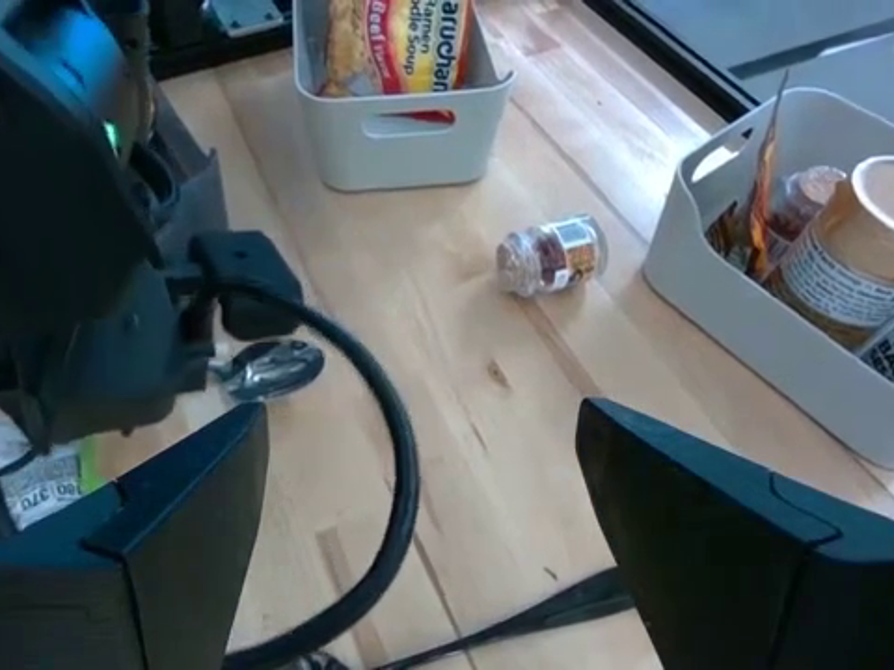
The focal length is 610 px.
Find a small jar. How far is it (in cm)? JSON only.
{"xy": [550, 254], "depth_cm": 35.2}
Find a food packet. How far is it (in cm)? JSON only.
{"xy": [395, 38], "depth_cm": 43.3}
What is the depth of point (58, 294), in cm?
13.8
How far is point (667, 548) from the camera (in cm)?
8.7
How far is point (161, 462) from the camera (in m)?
0.08
